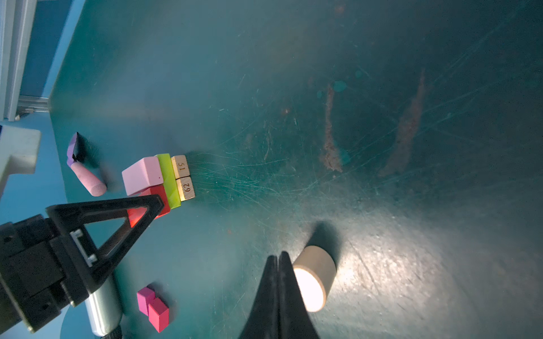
Does a 10 cm opening suffice to grasp the red block located at (159,311) across its width? Answer yes or no. yes
Could you check which is nearer to the camera, the tan cylinder or the red block located at (159,311)? Tell me briefly. The tan cylinder, I think.
Looking at this photo, what's the depth of the pink block located at (142,175)? Tell me briefly. Somewhere near 20.7 cm.
